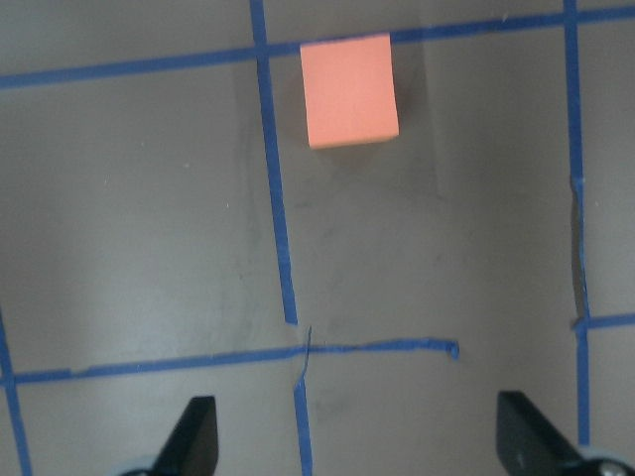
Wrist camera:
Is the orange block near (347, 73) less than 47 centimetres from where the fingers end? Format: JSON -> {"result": true}
